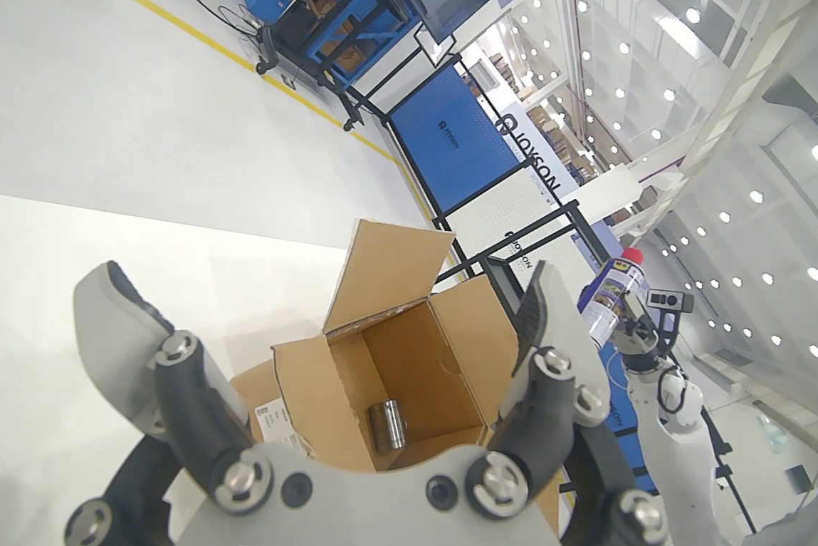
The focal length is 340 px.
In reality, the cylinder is 57 mm wide.
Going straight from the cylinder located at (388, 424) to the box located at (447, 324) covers 189 mm.
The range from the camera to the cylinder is 543 mm.
